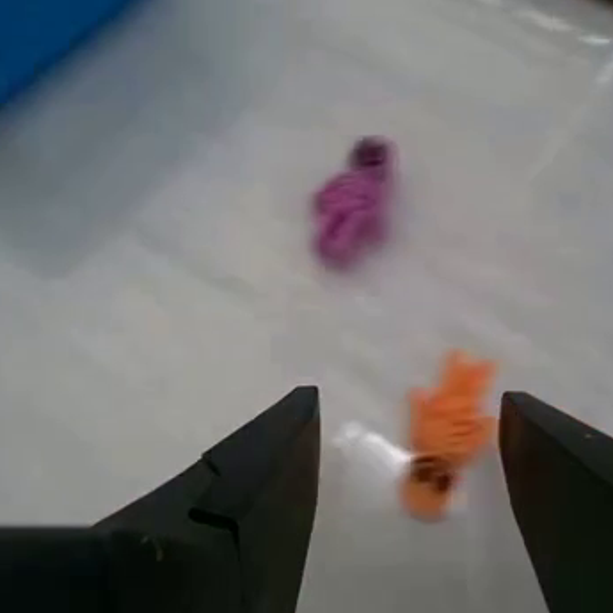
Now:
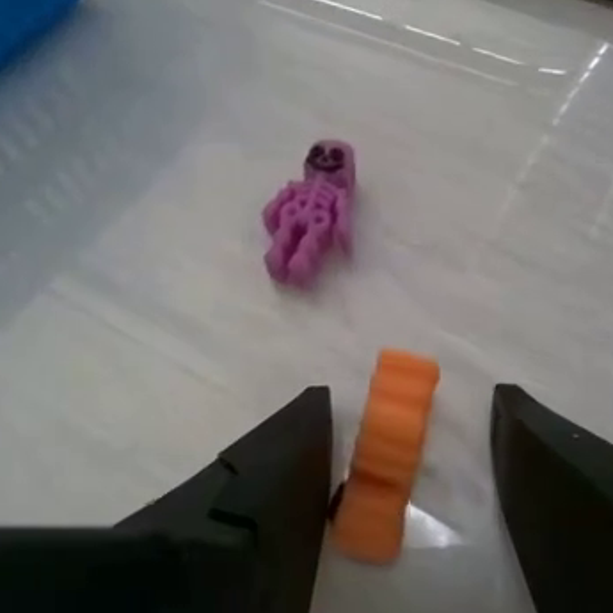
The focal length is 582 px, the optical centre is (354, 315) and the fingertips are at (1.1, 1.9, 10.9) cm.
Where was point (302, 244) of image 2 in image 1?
[343, 229]
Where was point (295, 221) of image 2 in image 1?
[338, 208]
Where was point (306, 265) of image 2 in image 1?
[346, 248]
